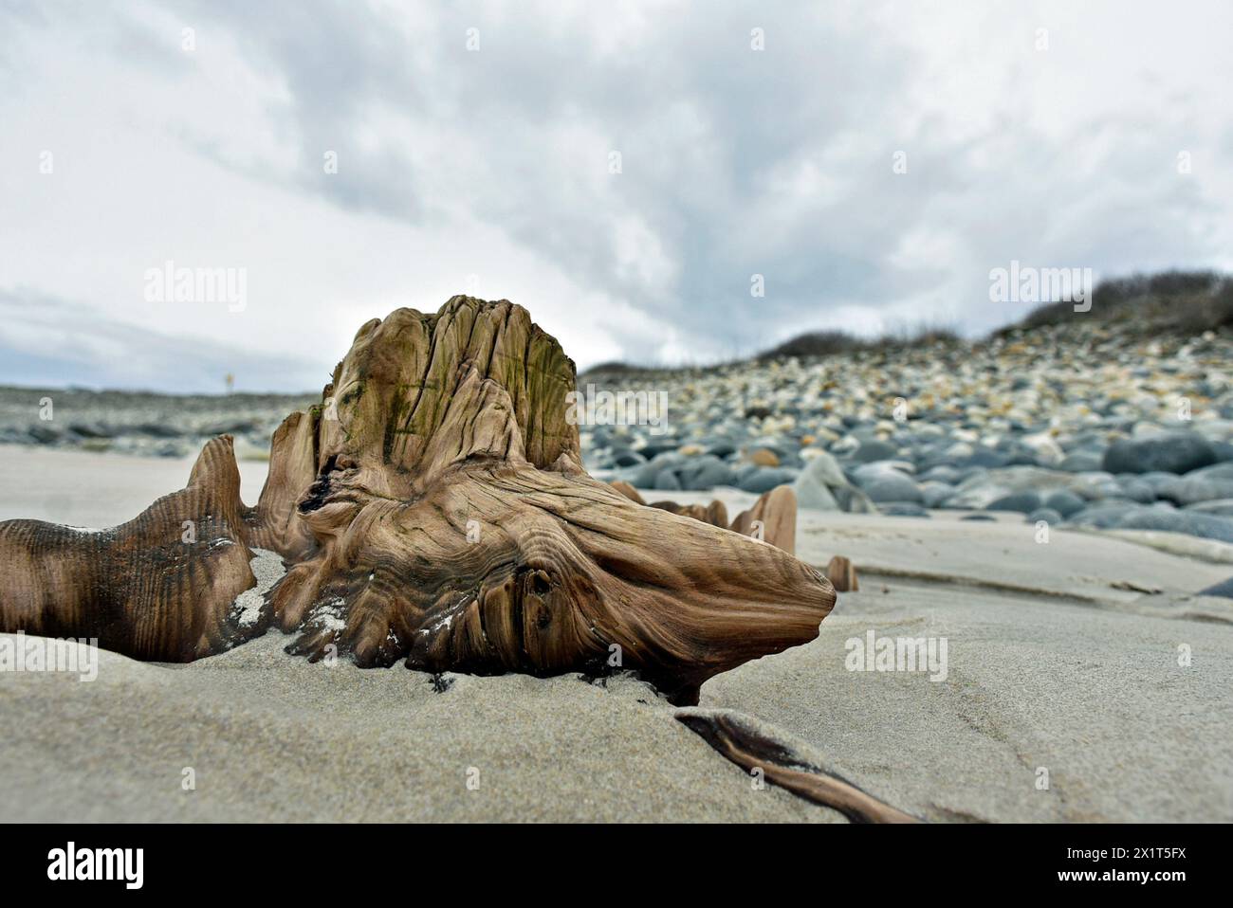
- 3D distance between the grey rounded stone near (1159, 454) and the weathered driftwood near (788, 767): 276 centimetres.
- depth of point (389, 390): 112 centimetres.
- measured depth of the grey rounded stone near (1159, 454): 296 centimetres.
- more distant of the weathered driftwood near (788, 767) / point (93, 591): Point (93, 591).
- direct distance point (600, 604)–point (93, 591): 58 centimetres.
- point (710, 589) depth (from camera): 97 centimetres.
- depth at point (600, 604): 94 centimetres.
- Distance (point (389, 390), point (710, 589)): 50 centimetres.
